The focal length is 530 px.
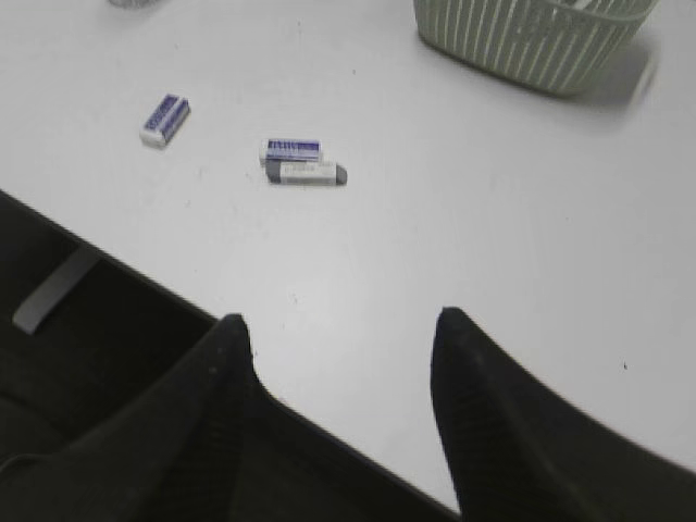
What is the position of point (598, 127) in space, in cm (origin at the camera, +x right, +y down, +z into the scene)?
(21.9, -10.0, 47.4)

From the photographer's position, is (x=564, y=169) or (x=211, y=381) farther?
(x=564, y=169)

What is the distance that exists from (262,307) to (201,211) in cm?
9.7

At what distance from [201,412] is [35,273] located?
1327mm

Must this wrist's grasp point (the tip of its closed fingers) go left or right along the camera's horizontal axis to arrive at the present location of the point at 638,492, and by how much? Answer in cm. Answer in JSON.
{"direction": "right", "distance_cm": 3.3}

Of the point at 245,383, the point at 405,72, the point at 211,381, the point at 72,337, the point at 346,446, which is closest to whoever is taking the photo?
the point at 211,381

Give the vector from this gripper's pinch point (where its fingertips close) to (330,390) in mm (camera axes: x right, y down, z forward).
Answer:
(-12, 71, 222)

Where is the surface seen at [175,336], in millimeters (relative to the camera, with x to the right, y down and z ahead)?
(-373, 205, 1146)

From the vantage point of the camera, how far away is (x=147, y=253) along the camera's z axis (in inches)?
15.52

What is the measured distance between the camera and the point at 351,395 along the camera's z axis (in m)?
0.341

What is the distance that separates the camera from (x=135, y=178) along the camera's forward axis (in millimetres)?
430

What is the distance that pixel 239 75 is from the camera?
49.7cm

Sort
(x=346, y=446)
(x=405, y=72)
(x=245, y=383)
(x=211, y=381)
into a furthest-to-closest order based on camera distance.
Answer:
(x=405, y=72) > (x=346, y=446) > (x=245, y=383) > (x=211, y=381)

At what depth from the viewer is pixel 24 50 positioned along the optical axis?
1.664ft

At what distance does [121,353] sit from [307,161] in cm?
87.0

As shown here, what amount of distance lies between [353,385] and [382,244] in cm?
11.0

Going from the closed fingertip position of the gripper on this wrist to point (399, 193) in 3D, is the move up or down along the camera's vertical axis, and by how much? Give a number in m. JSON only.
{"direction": "up", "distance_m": 0.064}

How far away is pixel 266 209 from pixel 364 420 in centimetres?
17.7

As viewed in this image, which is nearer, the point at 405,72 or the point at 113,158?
the point at 113,158

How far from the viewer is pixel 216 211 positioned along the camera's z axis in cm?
41.5

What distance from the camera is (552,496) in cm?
6.1

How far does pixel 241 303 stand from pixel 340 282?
71mm

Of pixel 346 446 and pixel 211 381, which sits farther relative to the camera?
pixel 346 446

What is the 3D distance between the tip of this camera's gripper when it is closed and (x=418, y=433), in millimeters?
232

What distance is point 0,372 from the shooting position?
109.7 cm

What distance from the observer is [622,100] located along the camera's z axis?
0.493 m

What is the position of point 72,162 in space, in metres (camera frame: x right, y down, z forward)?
(-0.226, -0.064, 0.438)
